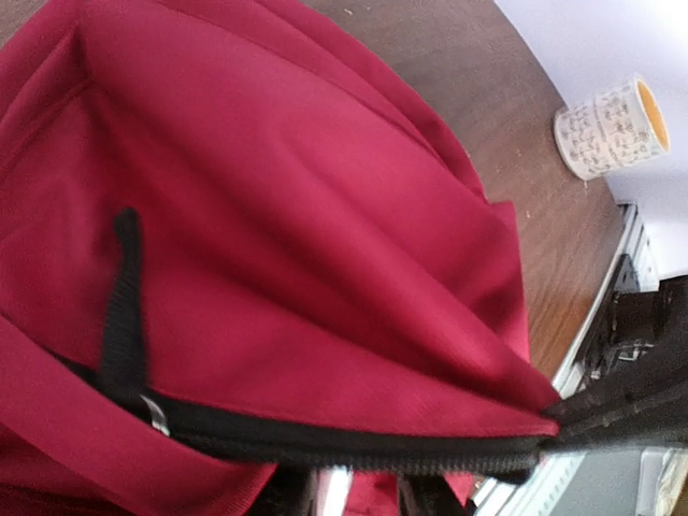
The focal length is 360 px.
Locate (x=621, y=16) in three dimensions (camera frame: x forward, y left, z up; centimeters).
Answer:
(28.7, -33.5, 31.4)

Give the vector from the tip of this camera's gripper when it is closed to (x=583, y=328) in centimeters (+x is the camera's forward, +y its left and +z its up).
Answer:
(24.7, -25.2, -1.3)

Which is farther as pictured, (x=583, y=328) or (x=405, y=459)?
(x=583, y=328)

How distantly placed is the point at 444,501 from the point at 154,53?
5.65 inches

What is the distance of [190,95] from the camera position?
9.1 centimetres

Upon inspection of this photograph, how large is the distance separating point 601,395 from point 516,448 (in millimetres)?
26

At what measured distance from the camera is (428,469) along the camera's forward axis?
0.218 ft

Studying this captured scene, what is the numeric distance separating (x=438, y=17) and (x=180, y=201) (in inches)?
13.44

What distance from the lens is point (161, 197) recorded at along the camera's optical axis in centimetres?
10.1

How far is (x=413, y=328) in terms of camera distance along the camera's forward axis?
3.54 inches

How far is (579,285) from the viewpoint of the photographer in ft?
1.126

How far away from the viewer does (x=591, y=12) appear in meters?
0.308

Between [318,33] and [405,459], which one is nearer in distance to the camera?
[405,459]

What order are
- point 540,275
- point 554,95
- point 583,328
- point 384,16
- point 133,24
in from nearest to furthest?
point 133,24 → point 384,16 → point 540,275 → point 583,328 → point 554,95

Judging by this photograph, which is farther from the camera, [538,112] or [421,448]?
[538,112]

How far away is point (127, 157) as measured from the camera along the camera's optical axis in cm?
10.1

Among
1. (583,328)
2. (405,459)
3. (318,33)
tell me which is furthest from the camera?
(583,328)

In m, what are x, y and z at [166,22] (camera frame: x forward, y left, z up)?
(0.092, 0.064, 0.084)

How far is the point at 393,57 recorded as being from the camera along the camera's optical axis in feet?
0.881

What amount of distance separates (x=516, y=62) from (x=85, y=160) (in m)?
0.433

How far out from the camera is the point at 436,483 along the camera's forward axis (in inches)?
2.68

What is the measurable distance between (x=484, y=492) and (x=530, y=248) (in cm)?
22.5

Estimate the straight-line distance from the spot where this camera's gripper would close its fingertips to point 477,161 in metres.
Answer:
0.268

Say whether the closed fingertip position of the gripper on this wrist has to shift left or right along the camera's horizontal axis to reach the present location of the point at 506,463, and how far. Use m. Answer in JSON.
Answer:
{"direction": "right", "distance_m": 0.033}

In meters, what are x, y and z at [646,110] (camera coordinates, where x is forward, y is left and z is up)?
(0.260, -0.299, 0.162)

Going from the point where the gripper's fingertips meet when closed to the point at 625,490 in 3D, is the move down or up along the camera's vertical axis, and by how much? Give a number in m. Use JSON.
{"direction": "down", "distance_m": 0.291}
